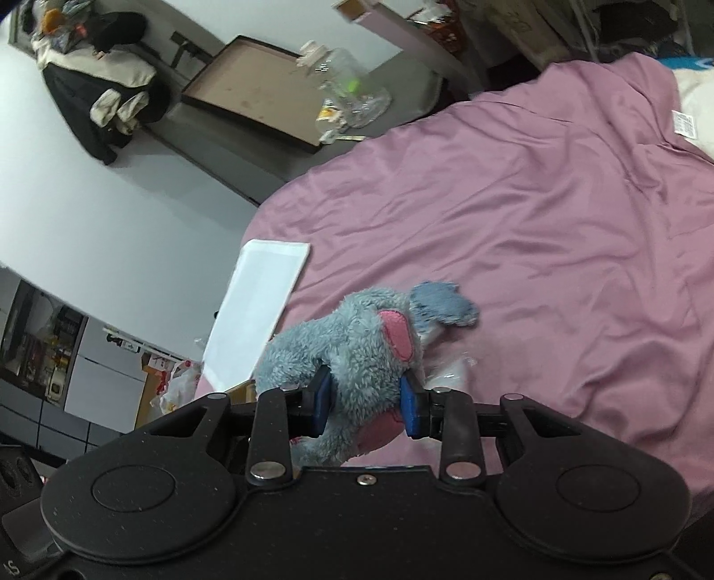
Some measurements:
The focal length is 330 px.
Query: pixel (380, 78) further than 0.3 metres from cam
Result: Yep.
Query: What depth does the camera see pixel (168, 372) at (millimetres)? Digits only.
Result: 1668
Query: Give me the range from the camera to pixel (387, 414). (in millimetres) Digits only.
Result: 126
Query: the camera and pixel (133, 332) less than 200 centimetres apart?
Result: Yep.
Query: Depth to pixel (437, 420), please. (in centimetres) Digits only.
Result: 9.1
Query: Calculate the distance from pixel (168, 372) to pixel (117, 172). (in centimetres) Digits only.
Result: 115.1
